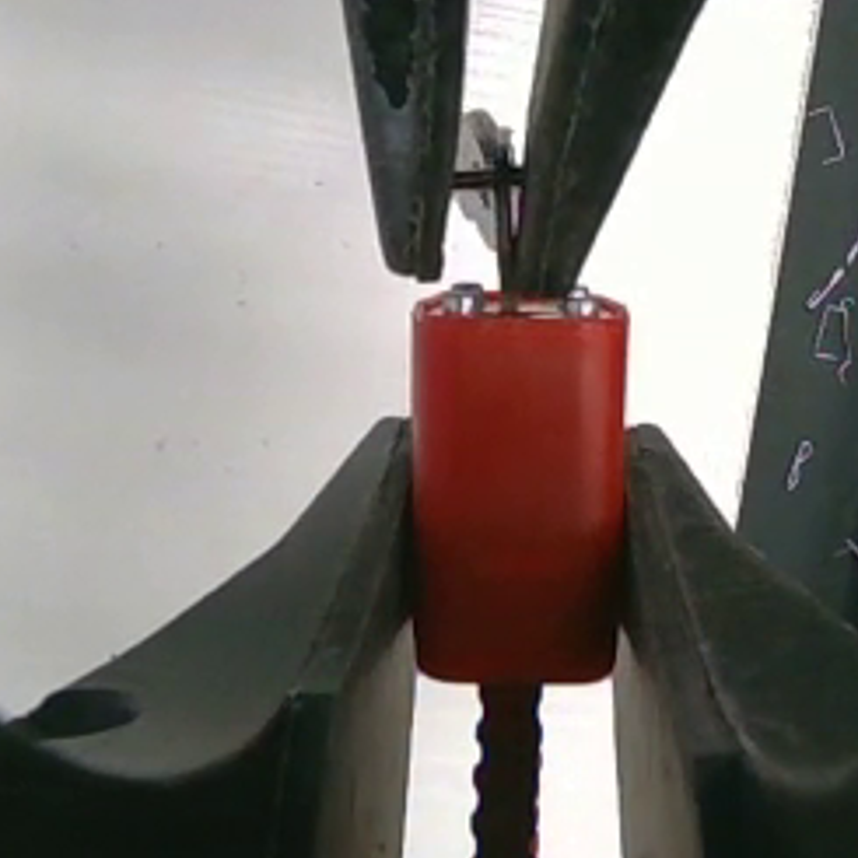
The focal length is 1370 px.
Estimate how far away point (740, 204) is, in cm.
31.3
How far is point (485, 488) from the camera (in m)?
0.110
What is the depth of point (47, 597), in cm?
30.2
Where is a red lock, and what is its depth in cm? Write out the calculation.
Pixel: (520, 379)
Endpoints: (515, 681), (522, 299)
Apparent size = sqrt((522 - 515)**2 + (681 - 299)**2) = 382 px
True size ~ 3.1 cm
Distance from the camera = focal length * true size / apparent size = 1370 * 3.1 / 382 = 11.1 cm
